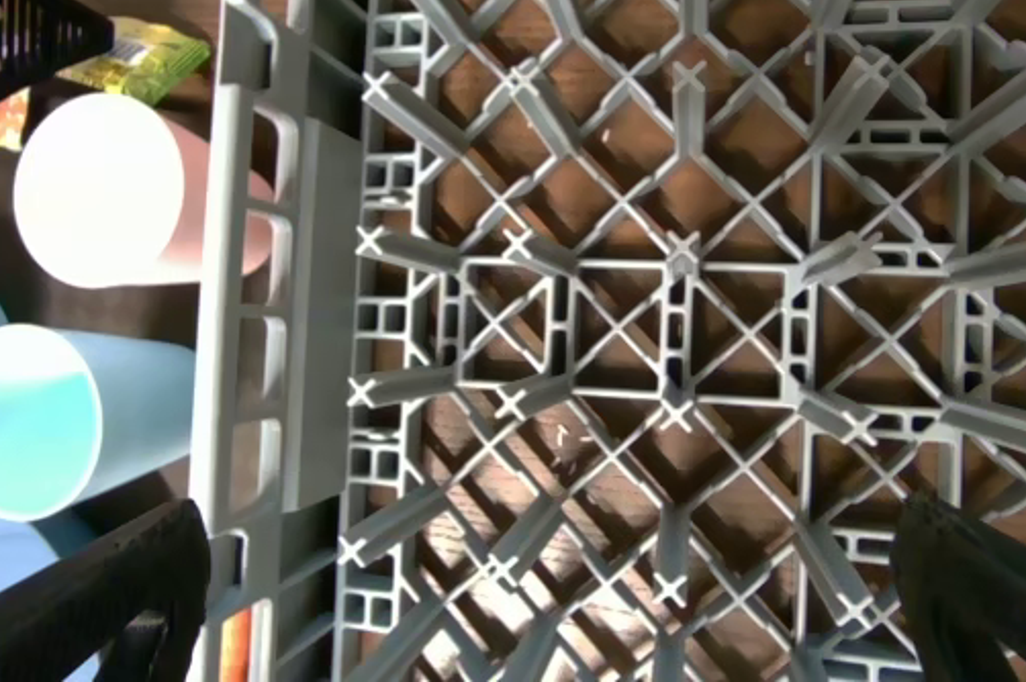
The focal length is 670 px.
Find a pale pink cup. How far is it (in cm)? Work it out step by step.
Pixel: (109, 188)
Edge pixels: (111, 94), (111, 284)
Size in the image = 284 - 94 = 190 px
Physical size ≈ 7.5 cm
Depth = focal length · physical size / size in the image = 670 · 7.5 / 190 = 26.4 cm
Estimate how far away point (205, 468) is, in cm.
22.6
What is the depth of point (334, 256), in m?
0.289
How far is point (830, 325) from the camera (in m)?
0.274
